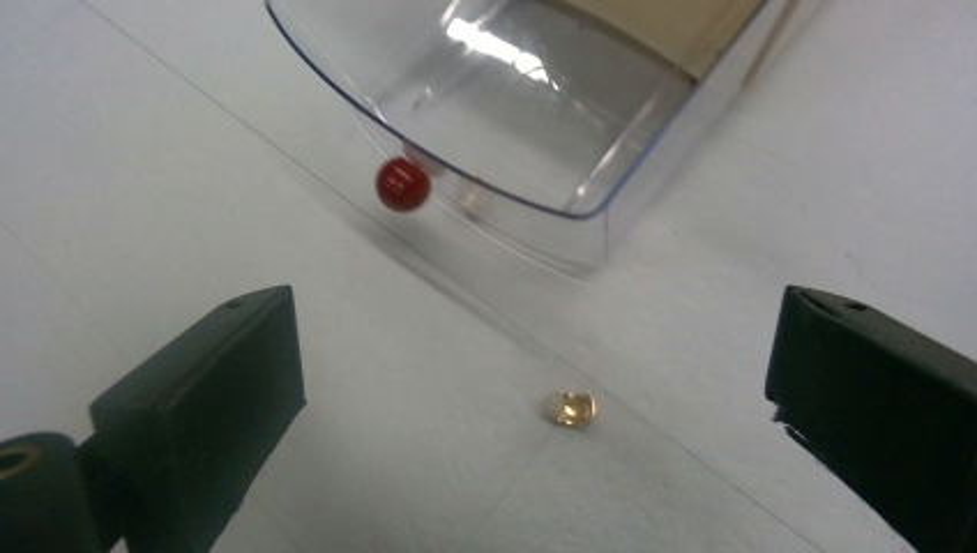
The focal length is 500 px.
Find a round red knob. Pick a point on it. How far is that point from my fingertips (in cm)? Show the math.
Where the fingertips would meet: pixel (527, 305), depth: about 11.2 cm
Round red knob: pixel (402, 178), depth: about 15.1 cm
Forward = object depth - fingertip depth = 15.1 - 11.2 = 3.9 cm
Right of the fingertips: about -3.4 cm
Down from the fingertips: about -3.6 cm
Straight-line distance = sqrt(forward^2 + right^2 + down^2) = sqrt(3.9^2 + (-3.4)^2 + (-3.6)^2) = 6.3 cm
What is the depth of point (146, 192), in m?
0.199
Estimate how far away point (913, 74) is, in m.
0.192
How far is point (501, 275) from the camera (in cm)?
17.3
